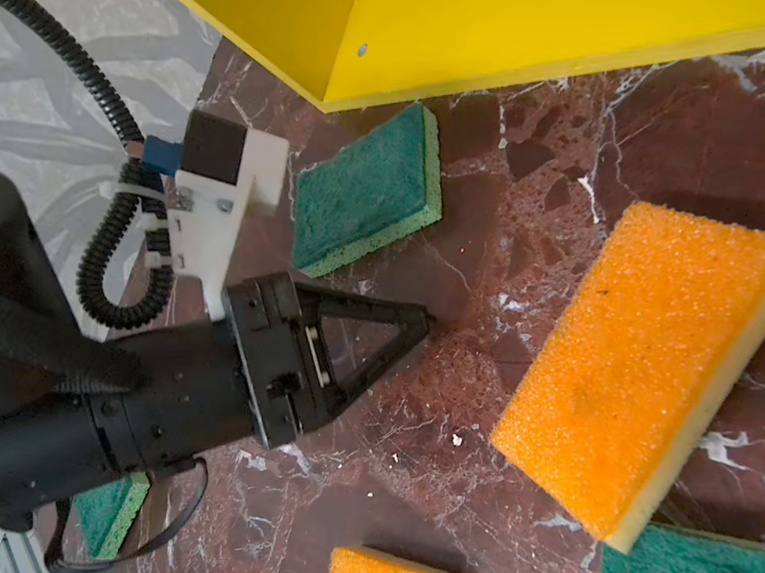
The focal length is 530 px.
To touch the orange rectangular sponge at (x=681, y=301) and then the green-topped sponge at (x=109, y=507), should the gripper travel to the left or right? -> left
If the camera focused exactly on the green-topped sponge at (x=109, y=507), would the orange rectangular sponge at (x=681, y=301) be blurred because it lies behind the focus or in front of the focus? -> in front of the focus
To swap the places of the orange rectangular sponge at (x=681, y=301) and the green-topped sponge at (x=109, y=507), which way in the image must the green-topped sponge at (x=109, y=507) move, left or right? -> right
